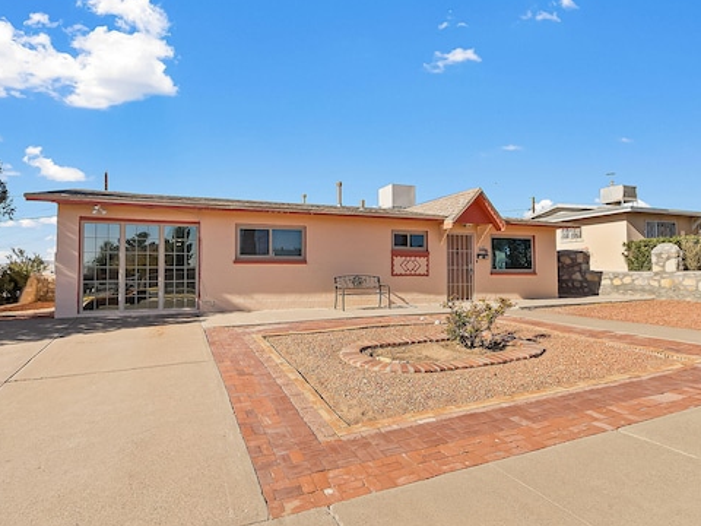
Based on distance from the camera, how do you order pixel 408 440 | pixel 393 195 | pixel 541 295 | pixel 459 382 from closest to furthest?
pixel 408 440, pixel 459 382, pixel 541 295, pixel 393 195

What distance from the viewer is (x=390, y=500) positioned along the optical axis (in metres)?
2.52

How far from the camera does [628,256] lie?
18319 millimetres

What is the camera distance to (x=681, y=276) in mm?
13733

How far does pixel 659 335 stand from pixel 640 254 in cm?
1170

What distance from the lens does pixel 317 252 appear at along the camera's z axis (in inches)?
485

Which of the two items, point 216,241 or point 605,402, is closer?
point 605,402

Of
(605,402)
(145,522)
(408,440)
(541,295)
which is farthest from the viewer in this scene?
(541,295)

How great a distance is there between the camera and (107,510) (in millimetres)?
2393

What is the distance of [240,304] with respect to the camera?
1145cm

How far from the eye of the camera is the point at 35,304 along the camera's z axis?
18121 mm

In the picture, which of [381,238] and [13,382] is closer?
[13,382]

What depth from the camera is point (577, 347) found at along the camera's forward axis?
698cm

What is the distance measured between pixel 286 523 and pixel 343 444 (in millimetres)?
1027

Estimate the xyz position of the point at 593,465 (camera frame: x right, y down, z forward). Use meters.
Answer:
(1.72, 1.43, 2.94)

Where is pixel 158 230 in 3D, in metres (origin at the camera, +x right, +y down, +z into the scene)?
(-5.24, -0.90, 10.95)

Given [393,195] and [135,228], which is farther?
[393,195]

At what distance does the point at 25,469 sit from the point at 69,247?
9002mm

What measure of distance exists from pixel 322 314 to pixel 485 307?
4.93 metres

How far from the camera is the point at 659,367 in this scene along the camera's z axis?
18.4ft

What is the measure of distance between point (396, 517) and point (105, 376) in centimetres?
442

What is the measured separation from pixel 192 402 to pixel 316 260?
27.0 feet

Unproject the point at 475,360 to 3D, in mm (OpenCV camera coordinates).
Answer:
(1774, 1386, 5882)
